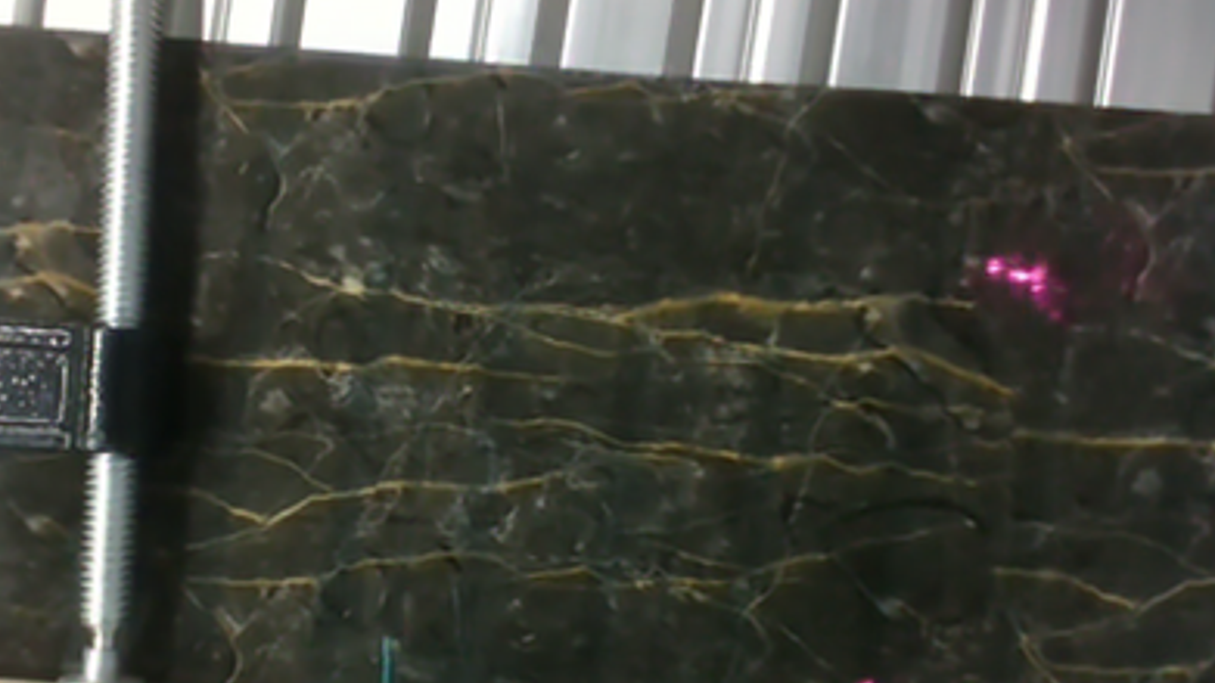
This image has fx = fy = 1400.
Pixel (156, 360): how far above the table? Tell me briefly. Its height is 1.6 cm.
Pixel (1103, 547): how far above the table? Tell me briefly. It's 0.0 cm up.
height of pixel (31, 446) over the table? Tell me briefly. It's 1.8 cm up.
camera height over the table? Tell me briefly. It's 42.5 cm up.
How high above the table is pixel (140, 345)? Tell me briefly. It's 2.4 cm up.
